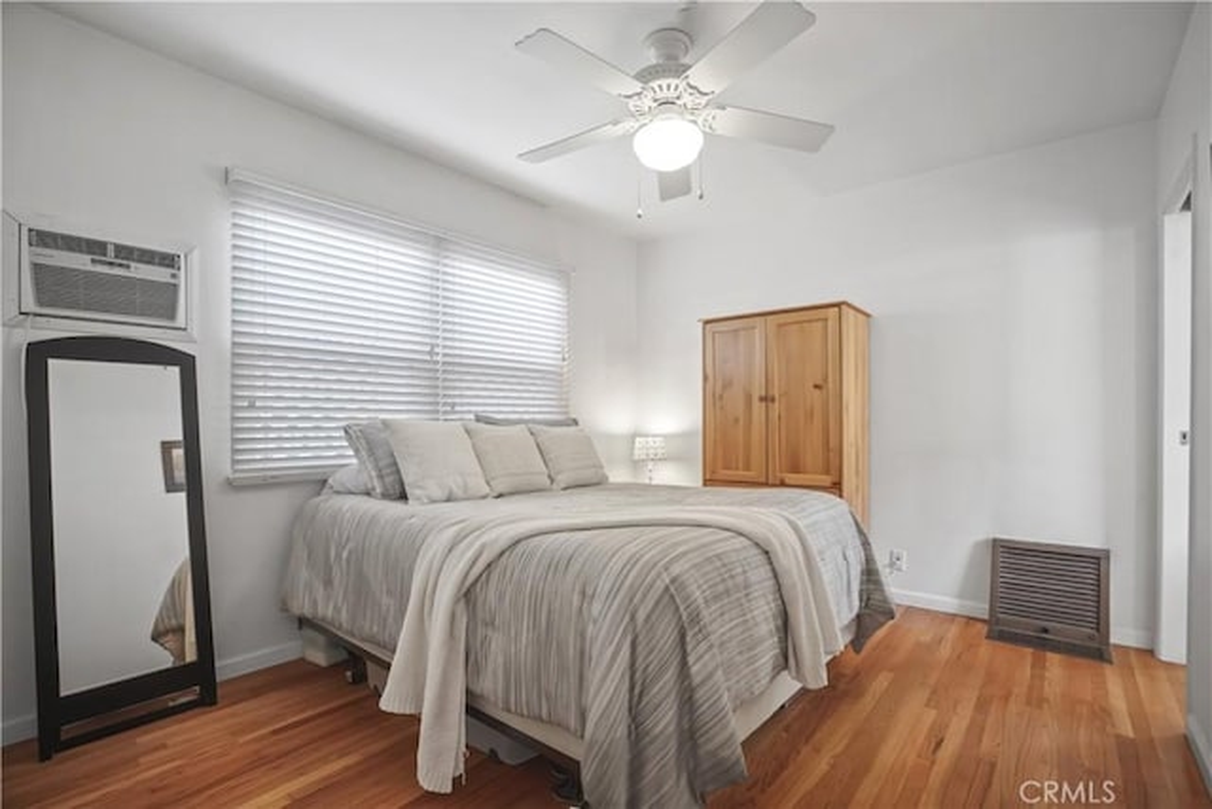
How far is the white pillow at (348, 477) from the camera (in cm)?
274.4
